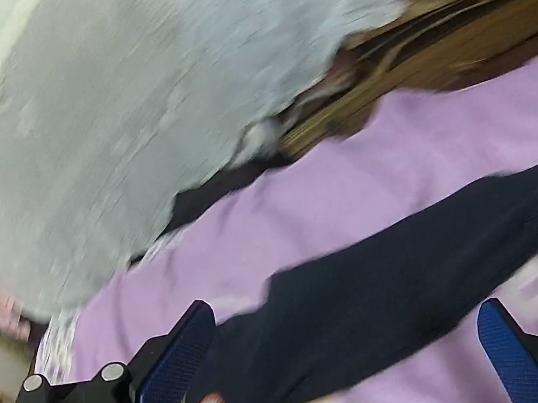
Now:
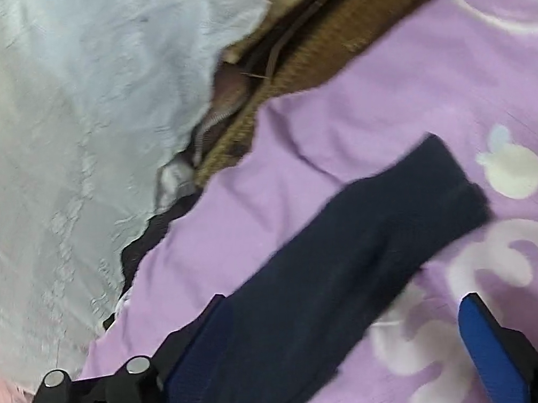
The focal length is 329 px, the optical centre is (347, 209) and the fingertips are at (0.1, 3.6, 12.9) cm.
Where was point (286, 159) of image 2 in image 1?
[421, 144]
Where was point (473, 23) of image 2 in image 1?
out of view
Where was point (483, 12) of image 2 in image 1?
out of view
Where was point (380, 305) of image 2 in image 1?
[506, 273]
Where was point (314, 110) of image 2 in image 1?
[450, 110]
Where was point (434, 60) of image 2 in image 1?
out of view
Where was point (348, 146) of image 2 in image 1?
[487, 147]
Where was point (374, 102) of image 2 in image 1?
[510, 118]
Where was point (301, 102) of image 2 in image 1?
[435, 101]
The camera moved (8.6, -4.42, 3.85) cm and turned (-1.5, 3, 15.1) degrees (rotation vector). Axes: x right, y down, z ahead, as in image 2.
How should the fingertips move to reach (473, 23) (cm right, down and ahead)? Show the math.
Match in image 1: out of view, so can't triangulate
Depth by eye: about 19.1 cm
Right of the camera: about 8.8 cm
Down from the camera: about -13.0 cm
Offset = (right, down, depth) - fingertips = (8.8, -13.0, 19.1) - (0.1, 3.6, 12.9) = (8.7, -16.6, 6.2) cm
Would the fingertips close on that exact spot? no
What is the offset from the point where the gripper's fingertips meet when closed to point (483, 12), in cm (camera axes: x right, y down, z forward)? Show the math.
Match in image 1: out of view, so can't triangulate
Depth by eye: about 18.6 cm
Right of the camera: about 9.5 cm
Down from the camera: about -13.9 cm
Offset = (right, down, depth) - fingertips = (9.5, -13.9, 18.6) - (0.1, 3.6, 12.9) = (9.4, -17.5, 5.7) cm
Would the fingertips close on that exact spot? no
